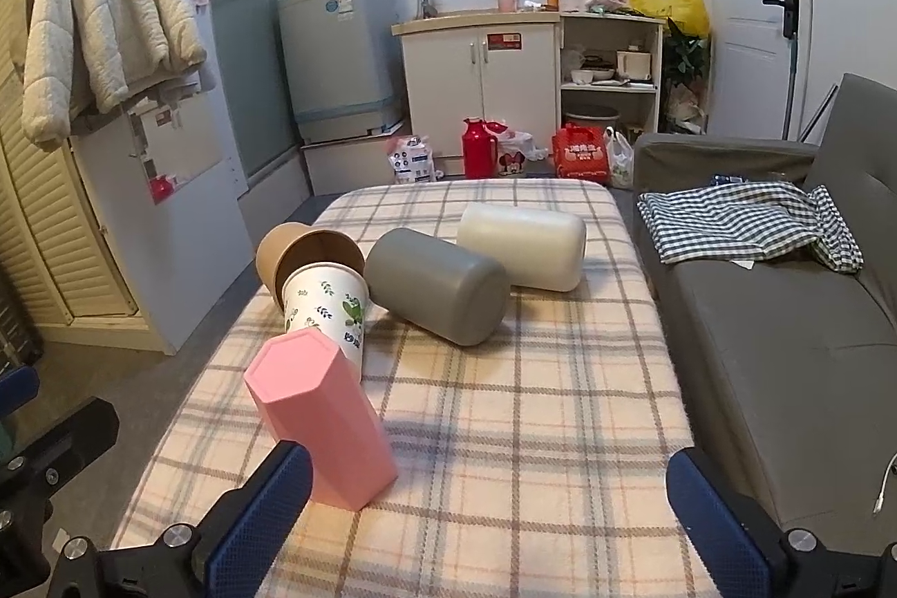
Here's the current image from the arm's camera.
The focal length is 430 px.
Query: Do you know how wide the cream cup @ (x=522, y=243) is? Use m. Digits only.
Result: 0.067
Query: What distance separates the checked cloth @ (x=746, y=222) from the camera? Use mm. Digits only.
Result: 801
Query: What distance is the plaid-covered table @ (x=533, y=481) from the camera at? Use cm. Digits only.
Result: 23.8
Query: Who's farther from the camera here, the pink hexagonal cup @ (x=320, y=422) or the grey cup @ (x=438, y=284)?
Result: grey cup
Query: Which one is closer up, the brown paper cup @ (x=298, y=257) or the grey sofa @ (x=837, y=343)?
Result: brown paper cup
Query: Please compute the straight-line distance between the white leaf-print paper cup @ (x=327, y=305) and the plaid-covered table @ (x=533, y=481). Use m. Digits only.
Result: 0.180
